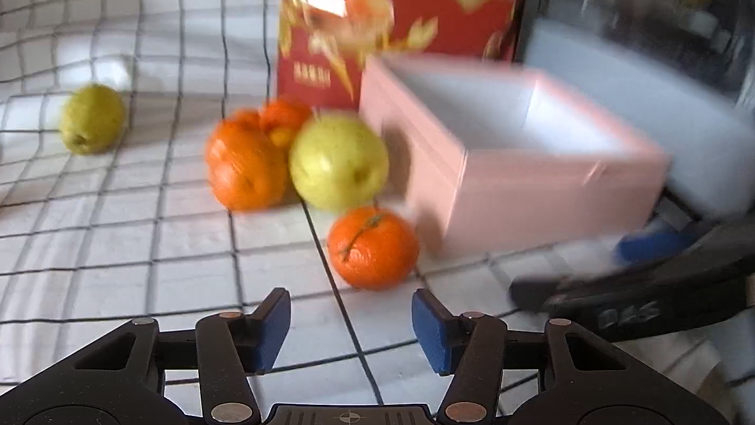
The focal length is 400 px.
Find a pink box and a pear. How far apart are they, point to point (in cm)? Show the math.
Pink box: pixel (560, 191), depth ≈ 21.3 cm
Pear: pixel (339, 164), depth ≈ 22.0 cm
Offset across the image ≈ 13.1 cm
Depth offset = 22.0 - 21.3 = 0.7 cm
Total distance = √(offset across the image² + depth offset²) = √(13.1² + 0.7²) = 13.1 cm
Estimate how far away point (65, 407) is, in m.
0.051
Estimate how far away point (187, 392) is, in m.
0.138
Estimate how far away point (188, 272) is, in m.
0.198
